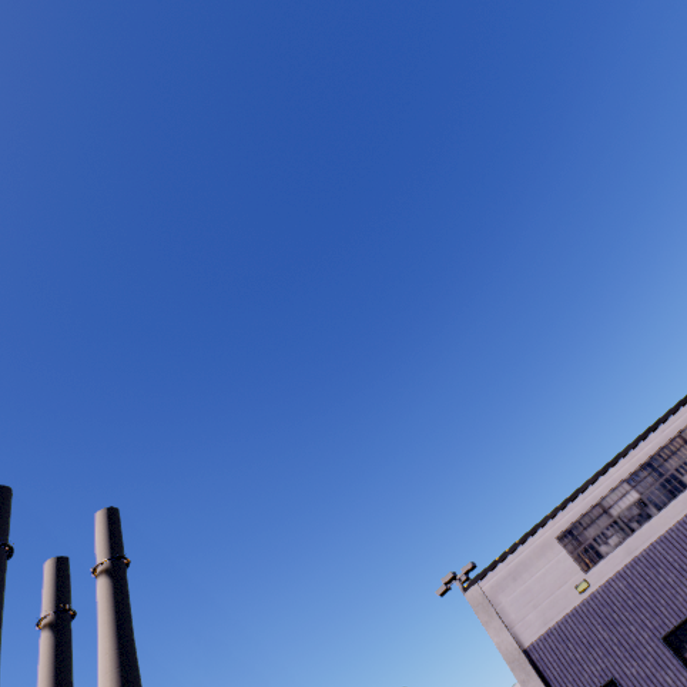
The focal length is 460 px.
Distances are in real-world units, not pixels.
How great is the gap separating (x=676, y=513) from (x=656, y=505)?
63cm

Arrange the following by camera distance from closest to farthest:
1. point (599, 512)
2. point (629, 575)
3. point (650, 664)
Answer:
point (650, 664) → point (629, 575) → point (599, 512)

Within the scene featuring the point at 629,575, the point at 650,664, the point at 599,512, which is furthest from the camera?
the point at 599,512

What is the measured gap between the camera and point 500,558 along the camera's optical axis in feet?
59.7

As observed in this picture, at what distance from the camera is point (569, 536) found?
1744cm

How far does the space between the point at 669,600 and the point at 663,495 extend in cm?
334

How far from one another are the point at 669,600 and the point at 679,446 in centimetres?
517

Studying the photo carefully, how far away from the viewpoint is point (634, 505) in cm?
1666

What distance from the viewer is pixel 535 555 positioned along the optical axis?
17.7 m

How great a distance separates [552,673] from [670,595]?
4.78 m

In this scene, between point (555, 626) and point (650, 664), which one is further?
point (555, 626)

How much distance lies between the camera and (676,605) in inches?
585

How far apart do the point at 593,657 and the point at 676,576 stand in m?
3.86

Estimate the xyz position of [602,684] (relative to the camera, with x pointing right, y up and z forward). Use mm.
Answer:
(8465, -10995, 15085)

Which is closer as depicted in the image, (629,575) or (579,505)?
(629,575)

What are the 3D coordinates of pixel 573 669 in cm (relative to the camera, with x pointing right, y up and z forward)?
(784, -1091, 1570)

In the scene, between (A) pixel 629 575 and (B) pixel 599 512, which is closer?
(A) pixel 629 575

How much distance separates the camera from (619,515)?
1681 cm

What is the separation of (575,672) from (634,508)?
5857 millimetres

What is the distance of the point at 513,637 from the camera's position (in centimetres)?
1699

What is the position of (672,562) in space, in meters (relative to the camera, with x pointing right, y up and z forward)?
(11.11, -7.29, 15.32)

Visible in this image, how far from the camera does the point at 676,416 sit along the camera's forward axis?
1689cm

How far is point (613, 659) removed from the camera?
49.9 ft
